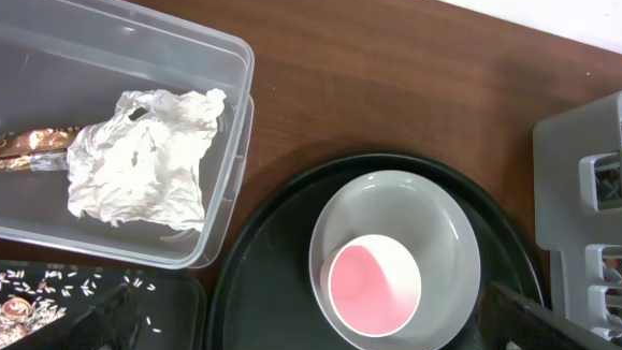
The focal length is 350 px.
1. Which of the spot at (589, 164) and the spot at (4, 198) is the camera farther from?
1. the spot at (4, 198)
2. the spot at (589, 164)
2
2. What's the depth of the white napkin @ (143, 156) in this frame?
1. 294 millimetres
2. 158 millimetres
1
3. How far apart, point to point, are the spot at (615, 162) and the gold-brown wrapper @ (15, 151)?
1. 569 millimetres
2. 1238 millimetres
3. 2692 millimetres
1
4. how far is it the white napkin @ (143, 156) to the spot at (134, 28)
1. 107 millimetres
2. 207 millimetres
1
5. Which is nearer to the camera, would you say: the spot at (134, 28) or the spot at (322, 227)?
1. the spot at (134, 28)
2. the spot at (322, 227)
1
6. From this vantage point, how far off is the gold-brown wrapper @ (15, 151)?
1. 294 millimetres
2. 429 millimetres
1
